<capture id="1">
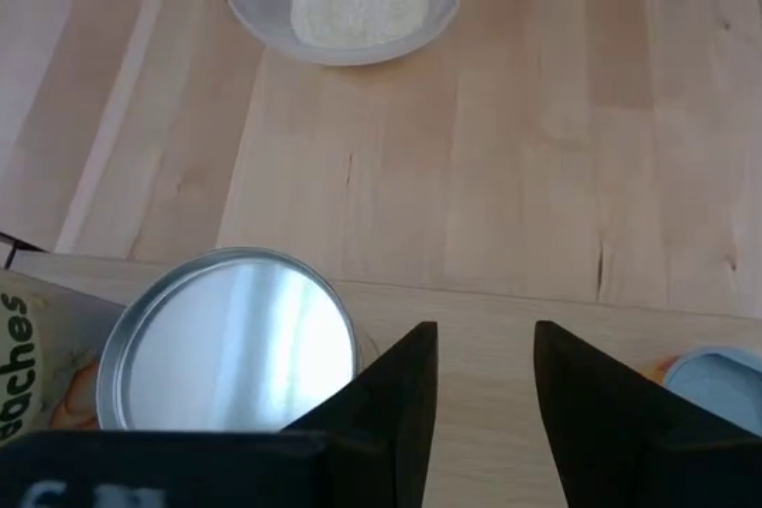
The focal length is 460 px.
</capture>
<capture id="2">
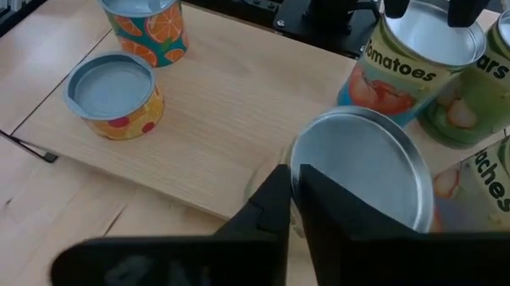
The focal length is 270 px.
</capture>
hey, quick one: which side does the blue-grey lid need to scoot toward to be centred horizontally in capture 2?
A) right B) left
A
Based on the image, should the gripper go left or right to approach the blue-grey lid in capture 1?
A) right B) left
A
